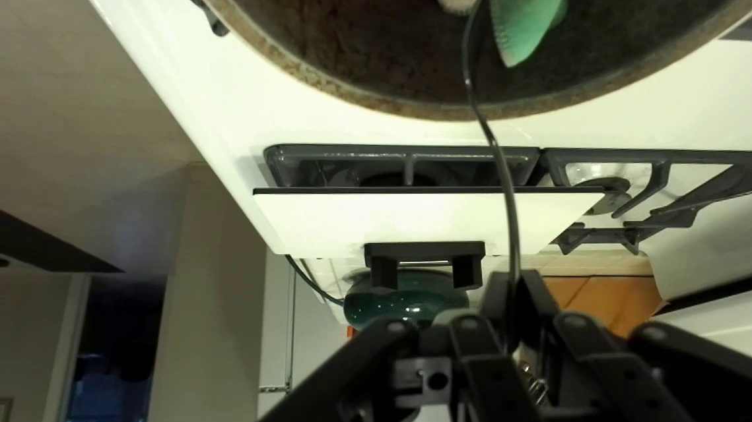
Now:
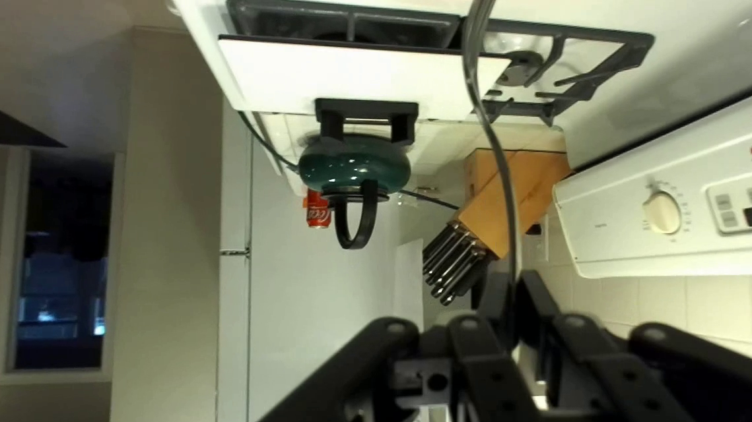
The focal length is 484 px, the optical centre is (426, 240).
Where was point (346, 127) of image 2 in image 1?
[398, 268]
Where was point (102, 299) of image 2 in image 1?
[144, 421]
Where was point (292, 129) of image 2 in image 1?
[338, 267]
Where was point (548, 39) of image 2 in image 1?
[642, 165]
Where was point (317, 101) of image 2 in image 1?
[366, 246]
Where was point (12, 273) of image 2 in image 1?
[61, 398]
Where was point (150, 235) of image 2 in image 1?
[192, 364]
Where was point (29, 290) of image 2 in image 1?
[76, 413]
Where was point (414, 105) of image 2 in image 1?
[480, 244]
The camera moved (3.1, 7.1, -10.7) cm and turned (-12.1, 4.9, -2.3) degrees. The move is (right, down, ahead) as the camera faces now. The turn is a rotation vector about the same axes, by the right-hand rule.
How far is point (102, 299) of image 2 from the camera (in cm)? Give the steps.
In image 1: (144, 421)
Lens distortion: small
Without the rotation = (144, 421) rotated by (12.1, -4.9, 2.3) degrees = (97, 306)
Parallax in y = 306 − 299 = 7 px, too small to triangulate
Estimated depth ≈ 467.3 cm
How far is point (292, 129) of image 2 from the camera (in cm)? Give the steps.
In image 1: (338, 267)
Lens distortion: small
Without the rotation = (338, 267) rotated by (12.1, -4.9, 2.3) degrees = (294, 159)
Parallax in y = 159 − 129 = 30 px
Pixels from centre = 159 − 240 = -81 px
Depth = (focal length × move down − pixels from centre × move ahead) / parallax = (484 × 7.1 − (-81) × (-10.7)) / 30 = (3436.4 − 866.7) / 30 = 2569.7 / 30 = 85.7 cm
